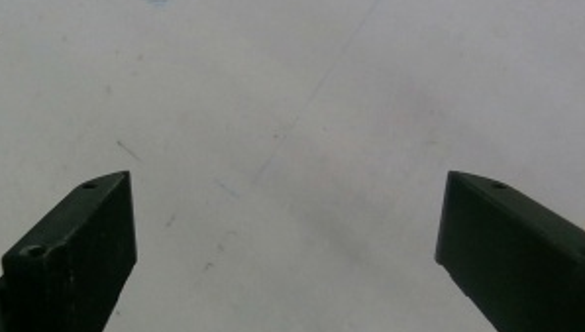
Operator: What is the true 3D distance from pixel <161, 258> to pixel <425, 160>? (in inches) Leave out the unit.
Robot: 4.9
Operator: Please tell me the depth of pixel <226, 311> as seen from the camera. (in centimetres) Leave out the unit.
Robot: 18.8
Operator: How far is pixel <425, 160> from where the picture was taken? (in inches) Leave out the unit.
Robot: 7.4
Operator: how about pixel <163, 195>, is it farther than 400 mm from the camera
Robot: no
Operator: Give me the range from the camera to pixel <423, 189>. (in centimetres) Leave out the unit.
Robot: 18.7
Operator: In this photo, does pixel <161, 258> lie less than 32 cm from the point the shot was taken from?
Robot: yes
